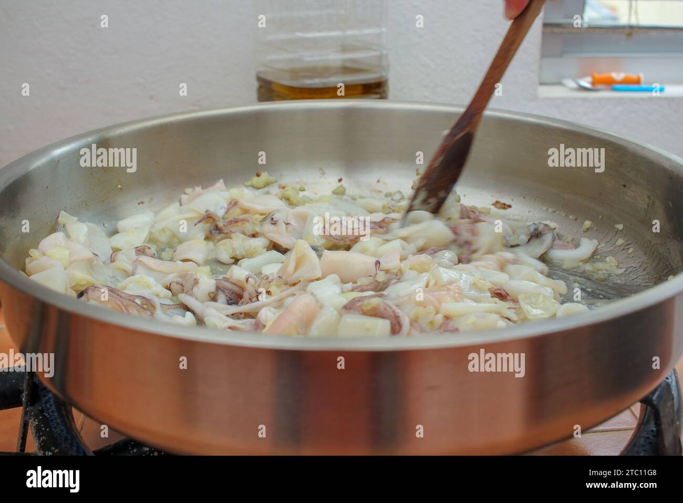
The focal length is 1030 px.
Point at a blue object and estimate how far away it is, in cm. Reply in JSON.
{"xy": [637, 88], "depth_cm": 132.5}
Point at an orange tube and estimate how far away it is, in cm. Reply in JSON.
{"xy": [616, 79], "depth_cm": 134.3}
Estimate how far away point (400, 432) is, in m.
0.688
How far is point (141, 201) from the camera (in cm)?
97.0
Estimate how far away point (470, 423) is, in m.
0.690
